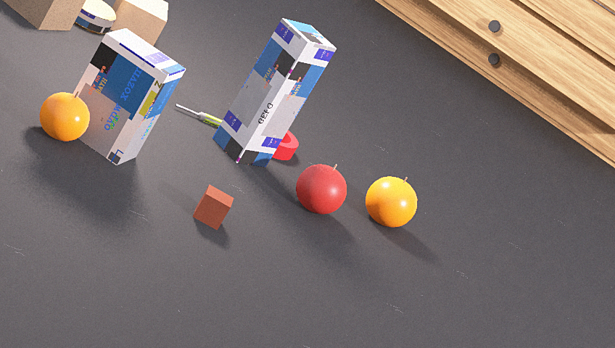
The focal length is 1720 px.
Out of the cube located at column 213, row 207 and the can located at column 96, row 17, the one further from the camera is the can.
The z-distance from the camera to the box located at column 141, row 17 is 288 centimetres.
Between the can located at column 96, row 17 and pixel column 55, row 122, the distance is 51 centimetres.
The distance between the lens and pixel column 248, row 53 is 319 centimetres.
